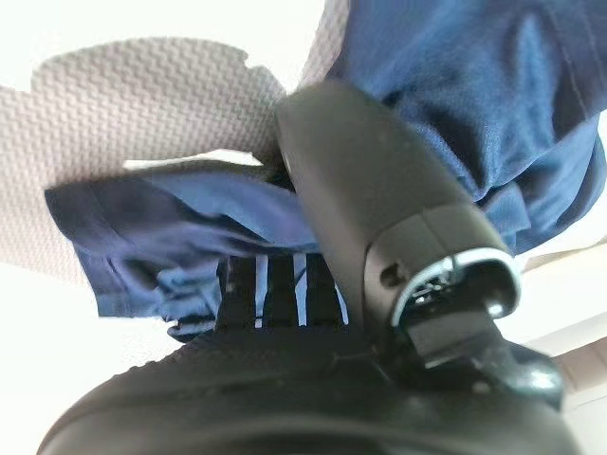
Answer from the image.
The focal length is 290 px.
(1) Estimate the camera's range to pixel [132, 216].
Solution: 11.8 cm
